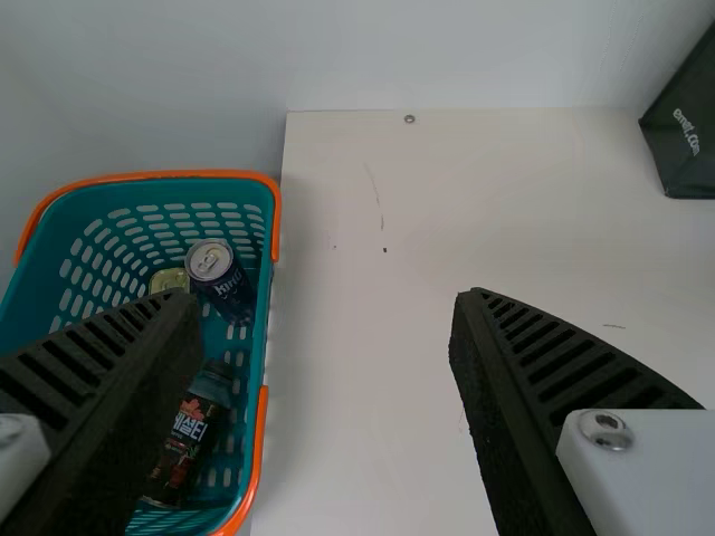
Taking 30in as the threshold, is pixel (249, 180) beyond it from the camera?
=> No.
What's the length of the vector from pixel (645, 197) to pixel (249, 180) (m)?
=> Roughly 0.475m.
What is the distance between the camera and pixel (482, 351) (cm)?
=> Roughly 9.4cm from the viewpoint.
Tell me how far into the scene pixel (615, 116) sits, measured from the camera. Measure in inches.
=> The depth is 23.1in.
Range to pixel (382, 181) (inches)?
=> The depth is 21.6in.
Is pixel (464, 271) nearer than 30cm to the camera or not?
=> No.
